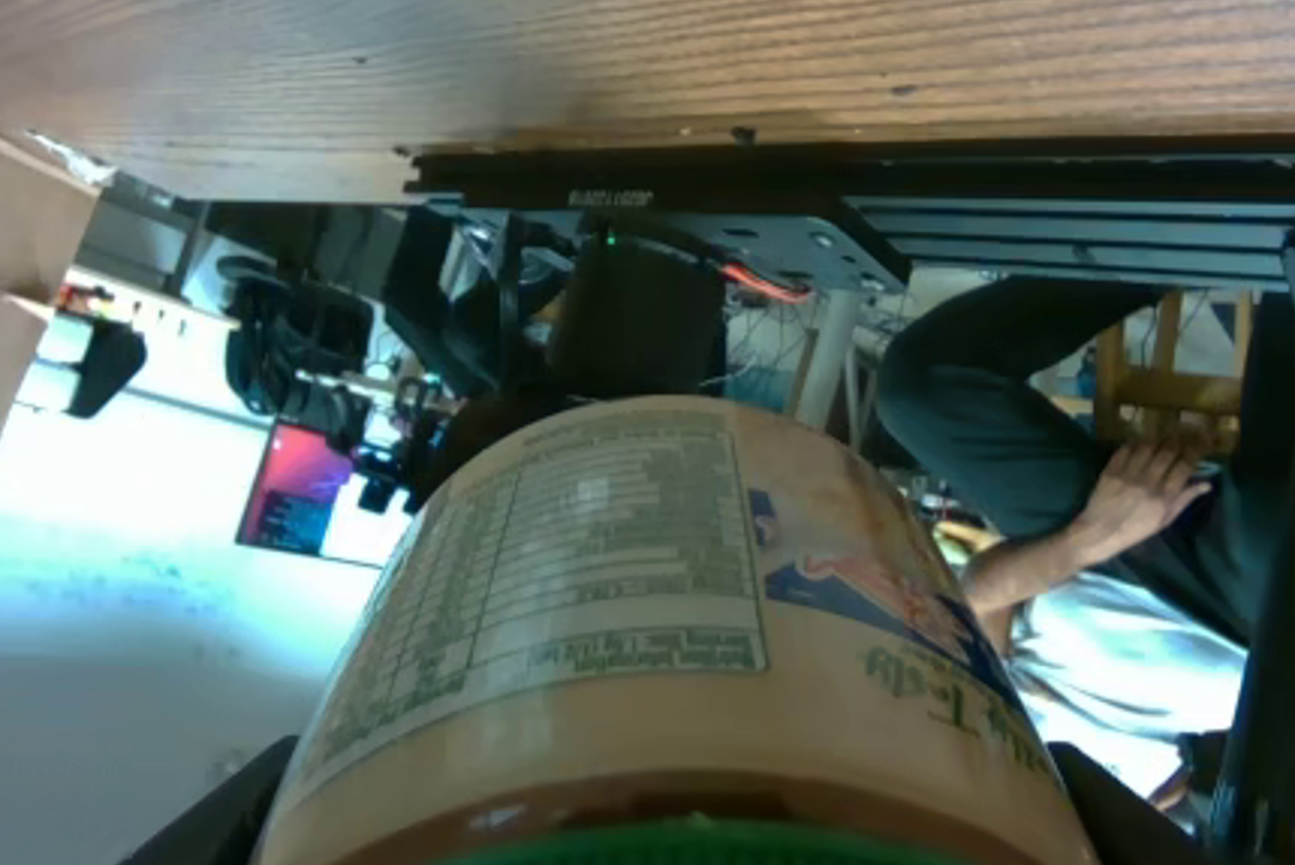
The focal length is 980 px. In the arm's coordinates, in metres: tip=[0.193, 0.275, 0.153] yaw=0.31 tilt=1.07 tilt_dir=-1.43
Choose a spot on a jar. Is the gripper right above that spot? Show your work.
Jar: pixel (649, 604)
Spot straight below the gripper: (794, 482)
Error right in the image ~ -0.009 m
Error up in the image ~ 0.021 m (measured in the arm's xy plane; from this camera angle, the point appears below the landing spot)
Image right, in the arm's axes = (cos(yaw), sin(yaw)) = (cos(0.31), sin(0.31)) = (0.952, 0.305)
Image up, in the arm's axes = (-sin(yaw), cos(yaw)) = (-0.305, 0.952)
Move = error right * image right + error up * image up = -0.009 * (0.952, 0.305) + 0.021 * (-0.305, 0.952) = (-0.015, 0.017) m
New position = tip + move = (0.193, 0.275) + (-0.015, 0.017) = (0.178, 0.292) m
Length of the move = sqrt((-0.015)**2 + 0.017**2) = 0.023 m
Lined up (within 0.02 m)? 0.023 >= 0.02, so no
